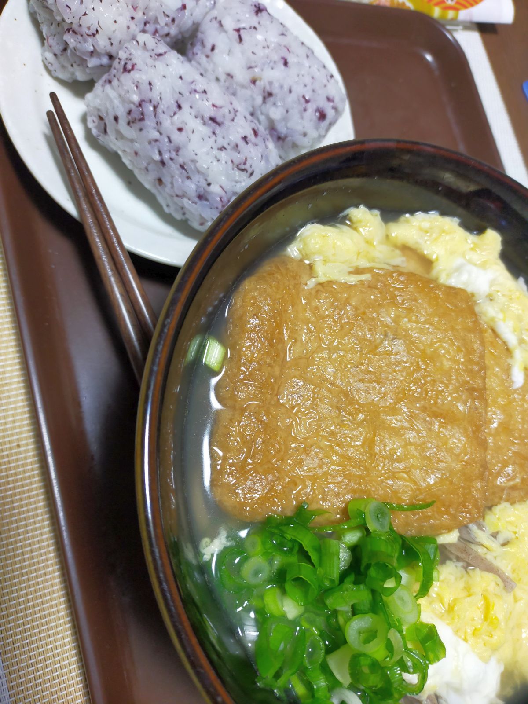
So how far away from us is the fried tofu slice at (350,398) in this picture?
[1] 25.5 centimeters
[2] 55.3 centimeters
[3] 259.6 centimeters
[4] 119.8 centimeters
1
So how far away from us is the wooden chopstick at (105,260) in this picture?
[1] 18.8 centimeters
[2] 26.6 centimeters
2
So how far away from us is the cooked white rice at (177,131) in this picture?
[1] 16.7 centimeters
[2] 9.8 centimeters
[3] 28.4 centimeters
3
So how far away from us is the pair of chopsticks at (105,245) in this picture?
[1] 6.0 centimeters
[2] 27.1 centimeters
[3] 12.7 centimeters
2
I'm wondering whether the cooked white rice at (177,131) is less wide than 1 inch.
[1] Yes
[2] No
2
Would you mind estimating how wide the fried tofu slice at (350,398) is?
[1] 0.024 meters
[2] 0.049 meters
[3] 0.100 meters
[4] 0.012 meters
3
